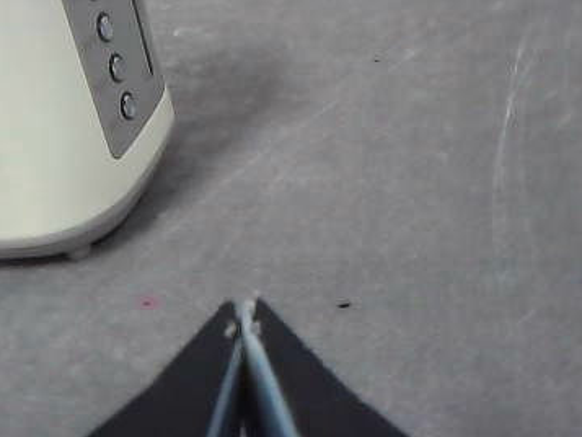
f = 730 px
Distance from the spot at pixel (2, 385) to the spot at pixel (155, 411)? Give it in centimetres. Round it. -> 24 centimeters
I'd like to know which is nearer the camera: the spot at pixel (475, 414) or the spot at pixel (155, 411). -> the spot at pixel (155, 411)
Which is further off, the spot at pixel (48, 279) or the spot at pixel (351, 361)? -> the spot at pixel (48, 279)
What's the depth to the spot at pixel (227, 374)? Give it in centimetres. Round it. -> 10 centimeters
Between the spot at pixel (475, 414) and the spot at pixel (372, 388), what's the distance? Give it in centimetres. Round it. -> 4 centimeters
